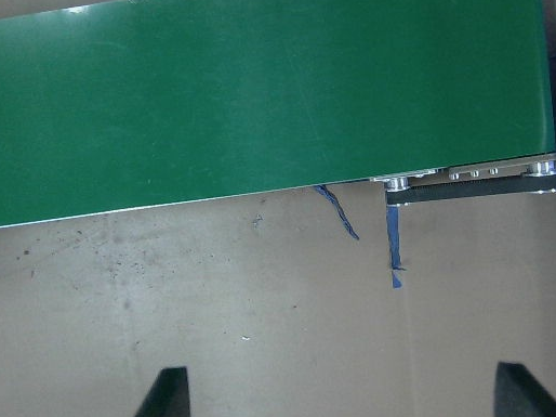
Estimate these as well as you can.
What distance separates the surface at (242,242) from the camera? In m, please.
Answer:
0.447
What distance separates the surface at (535,189) from the camera? In m, please.
Answer:
0.345
What distance separates the surface at (252,225) from the camera? In m, please.
Answer:
0.444
What distance separates the surface at (58,179) from the camera? In m, please.
Answer:
0.379
What distance separates the surface at (212,223) from the camera? In m, please.
Answer:
0.447
What distance separates the surface at (79,344) from the camera? In m, please.
Answer:
0.474
Estimate how far the surface at (252,225) lies from the surface at (242,242) in the physical scene. In m, please.
Answer:
0.017
I need to know: is the surface at (359,207) over 0.9m from the camera?
Answer:
Nope.
